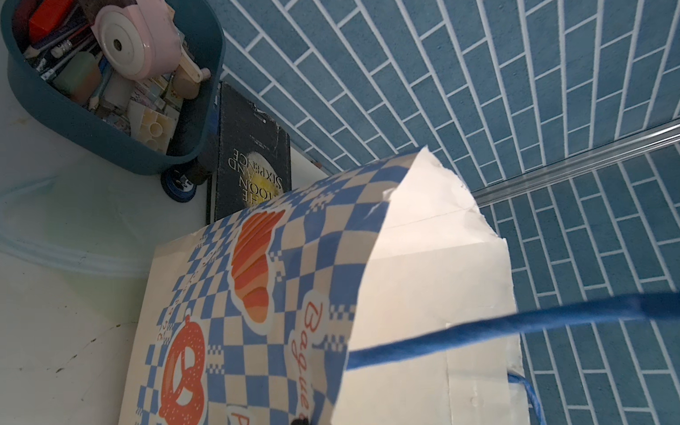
What distance is pixel [219, 316] from the camera at? 13.6 centimetres
Kindly provide the distance between pixel [6, 302] and pixel [240, 66]. 40.8 centimetres
Work out how far pixel [241, 343] is from the camera's viewpoint. 11.8 centimetres
Which is nearer to us in this shot, pixel [654, 135] or pixel [240, 66]? pixel [240, 66]
Guess how far pixel [620, 166] is from the lens. 71.0 centimetres
Say the depth of pixel [6, 302]. 20.1 centimetres
